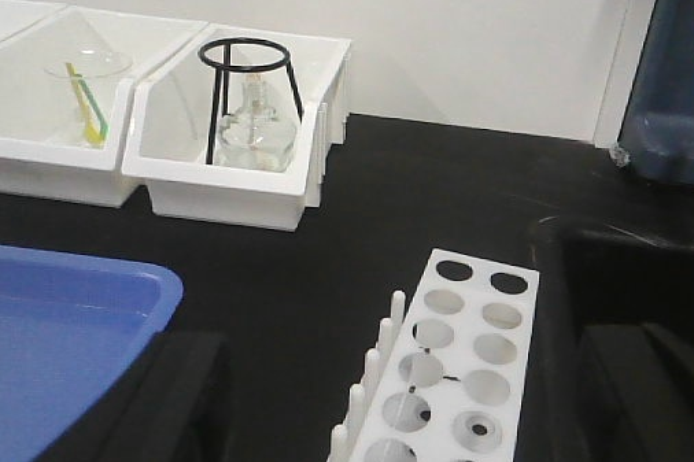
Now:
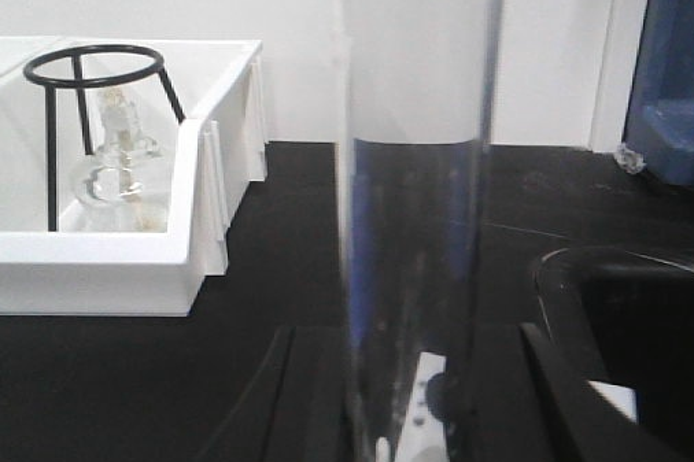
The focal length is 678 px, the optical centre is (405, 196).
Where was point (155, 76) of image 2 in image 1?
[284, 67]
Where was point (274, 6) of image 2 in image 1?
[362, 12]
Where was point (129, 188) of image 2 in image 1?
[255, 140]
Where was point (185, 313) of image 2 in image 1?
[293, 229]
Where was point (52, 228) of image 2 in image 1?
[209, 162]
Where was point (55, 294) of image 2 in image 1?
[211, 207]
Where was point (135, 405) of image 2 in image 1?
[265, 279]
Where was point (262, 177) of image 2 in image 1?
[342, 141]
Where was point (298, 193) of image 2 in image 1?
[367, 156]
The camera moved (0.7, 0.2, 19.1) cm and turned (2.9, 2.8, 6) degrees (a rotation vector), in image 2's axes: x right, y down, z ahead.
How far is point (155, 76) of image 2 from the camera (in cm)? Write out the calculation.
Same point in image 1: (284, 67)
Lens distortion: small
Without the rotation = (284, 67) rotated by (-2.9, -2.8, -6) degrees = (240, 116)
Disparity in x = 240 - 155 = 85 px
Pixels from centre = 240 - 405 = -165 px
Depth = (focal length · move right - pixels from centre · move ahead) / disparity = (678 · 0.7 - (-165) · 19.1) / 85 = (474.6 - (-3151.5)) / 85 = 3626.1 / 85 = 42.7 cm
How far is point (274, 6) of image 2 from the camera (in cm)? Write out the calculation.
Same point in image 1: (362, 12)
Lens distortion: small
Without the rotation = (362, 12) rotated by (-2.9, -2.8, -6) degrees = (312, 55)
Disparity in y = 55 - 6 = 49 px
Pixels from centre = 55 - 196 = -141 px
Depth = (focal length · move down - pixels from centre · move ahead) / disparity = (678 · 0.2 - (-141) · 19.1) / 49 = (135.6 - (-2693.1)) / 49 = 2828.7 / 49 = 57.7 cm
